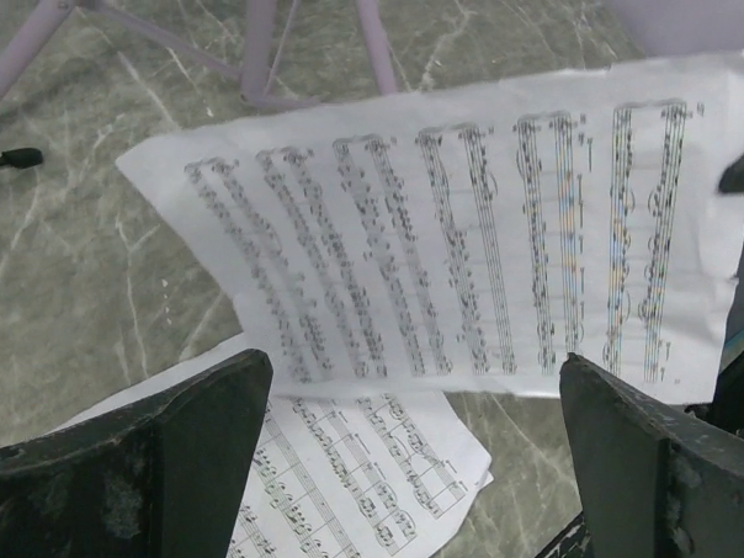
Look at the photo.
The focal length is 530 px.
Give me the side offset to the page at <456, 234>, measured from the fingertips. 0.6 inches right
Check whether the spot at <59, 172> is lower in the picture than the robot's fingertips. no
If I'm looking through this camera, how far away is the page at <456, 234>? 10.6 inches
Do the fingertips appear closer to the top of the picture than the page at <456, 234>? no
